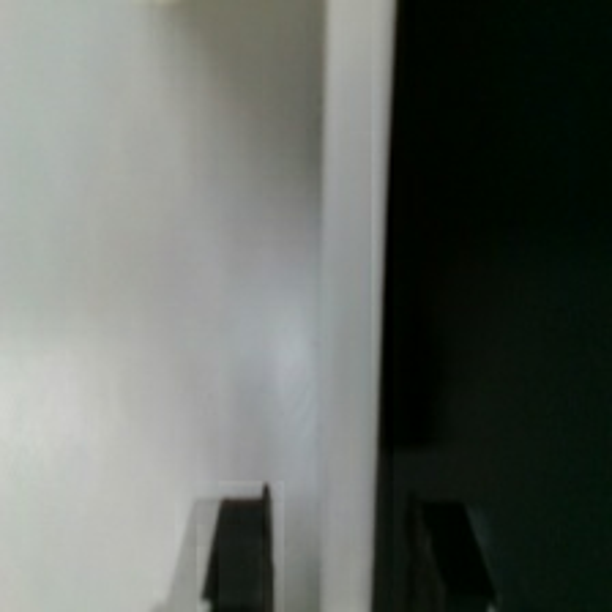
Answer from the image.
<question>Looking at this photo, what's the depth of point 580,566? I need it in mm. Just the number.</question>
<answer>110</answer>
